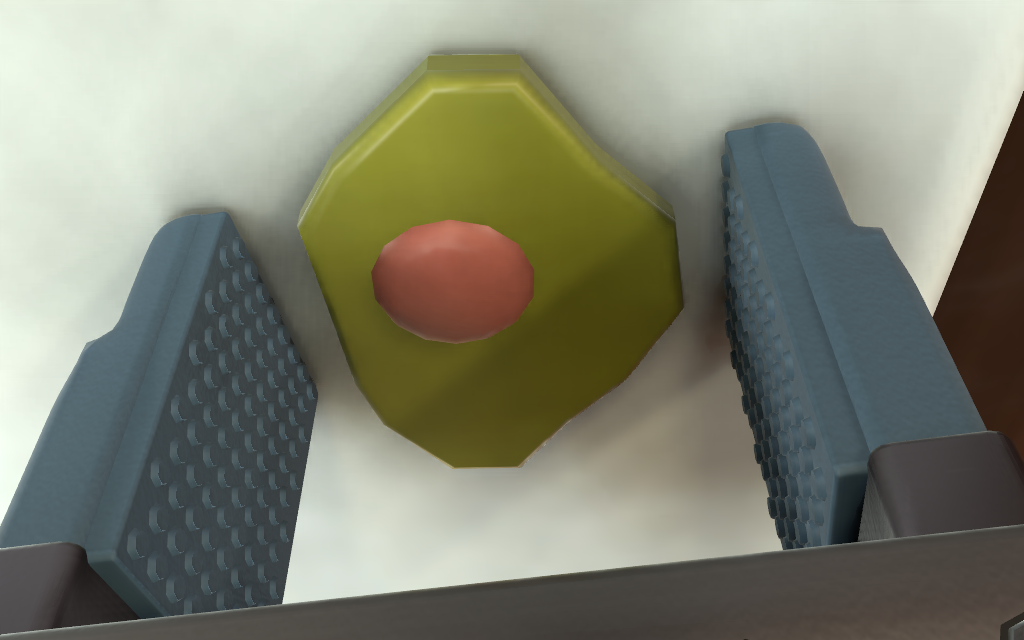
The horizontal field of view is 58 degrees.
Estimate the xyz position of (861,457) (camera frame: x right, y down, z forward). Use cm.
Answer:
(2.9, 1.2, 7.8)

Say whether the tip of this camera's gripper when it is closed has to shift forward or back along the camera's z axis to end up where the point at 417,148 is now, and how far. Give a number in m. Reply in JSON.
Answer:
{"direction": "back", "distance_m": 0.023}

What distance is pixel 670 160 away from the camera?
119mm

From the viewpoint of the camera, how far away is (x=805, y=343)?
0.088m

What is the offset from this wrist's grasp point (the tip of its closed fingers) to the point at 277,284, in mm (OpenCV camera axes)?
(-31, 1, 1)

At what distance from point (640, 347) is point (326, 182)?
0.165 ft

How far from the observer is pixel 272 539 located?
0.397 ft

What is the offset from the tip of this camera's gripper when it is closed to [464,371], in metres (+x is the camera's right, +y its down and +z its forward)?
(-0.005, 0.014, 0.005)

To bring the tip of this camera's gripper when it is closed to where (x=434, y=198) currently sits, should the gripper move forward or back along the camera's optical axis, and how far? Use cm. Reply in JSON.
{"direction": "back", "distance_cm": 1.8}

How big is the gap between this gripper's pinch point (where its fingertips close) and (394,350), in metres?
0.018

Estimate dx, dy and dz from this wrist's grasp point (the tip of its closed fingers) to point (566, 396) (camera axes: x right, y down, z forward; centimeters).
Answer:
(1.1, 1.8, 0.9)

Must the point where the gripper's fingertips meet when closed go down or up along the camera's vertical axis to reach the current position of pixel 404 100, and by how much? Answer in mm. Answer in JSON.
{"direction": "up", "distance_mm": 19}

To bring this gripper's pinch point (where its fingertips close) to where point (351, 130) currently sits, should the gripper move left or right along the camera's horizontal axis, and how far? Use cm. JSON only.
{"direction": "left", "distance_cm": 1.8}

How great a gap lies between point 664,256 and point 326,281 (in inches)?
1.76

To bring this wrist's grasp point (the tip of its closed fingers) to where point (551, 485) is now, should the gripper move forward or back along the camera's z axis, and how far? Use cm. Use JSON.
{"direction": "forward", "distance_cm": 3.8}

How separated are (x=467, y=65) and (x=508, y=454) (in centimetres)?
6.9

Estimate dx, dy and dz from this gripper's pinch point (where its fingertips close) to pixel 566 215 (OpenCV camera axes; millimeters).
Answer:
(9, -7, -15)

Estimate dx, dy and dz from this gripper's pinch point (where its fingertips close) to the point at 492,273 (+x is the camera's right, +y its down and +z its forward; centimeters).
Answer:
(0.0, 0.0, -1.2)

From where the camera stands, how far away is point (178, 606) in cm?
9.5

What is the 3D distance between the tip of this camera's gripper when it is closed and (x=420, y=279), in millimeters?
15
